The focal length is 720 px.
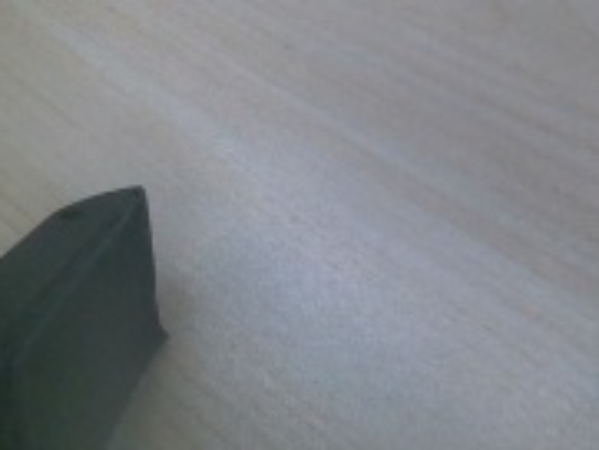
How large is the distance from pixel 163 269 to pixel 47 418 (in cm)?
4.5

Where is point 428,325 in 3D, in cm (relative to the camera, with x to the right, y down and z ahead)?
(1.9, 1.4, 10.2)

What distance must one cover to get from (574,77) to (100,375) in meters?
0.09

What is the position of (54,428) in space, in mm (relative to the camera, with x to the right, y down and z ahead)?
(-21, 18, 67)

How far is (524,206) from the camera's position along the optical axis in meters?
0.11

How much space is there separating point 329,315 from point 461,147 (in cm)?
3.4

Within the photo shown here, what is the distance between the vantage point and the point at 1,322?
62 millimetres

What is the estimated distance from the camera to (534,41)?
120mm

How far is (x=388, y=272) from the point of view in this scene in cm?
10.6

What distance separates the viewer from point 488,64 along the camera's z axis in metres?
0.12

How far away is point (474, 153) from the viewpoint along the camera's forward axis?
0.369 ft

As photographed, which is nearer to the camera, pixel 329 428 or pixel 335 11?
pixel 329 428

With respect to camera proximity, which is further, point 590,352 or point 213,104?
point 213,104

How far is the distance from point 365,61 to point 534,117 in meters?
0.03

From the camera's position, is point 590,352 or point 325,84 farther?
point 325,84

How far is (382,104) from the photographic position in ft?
0.39

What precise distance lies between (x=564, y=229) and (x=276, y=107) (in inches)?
1.98

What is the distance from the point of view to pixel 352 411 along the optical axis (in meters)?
0.10

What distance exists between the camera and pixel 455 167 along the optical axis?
0.11m

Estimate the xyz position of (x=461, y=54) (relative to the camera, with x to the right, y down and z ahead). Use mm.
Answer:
(28, -29, 120)
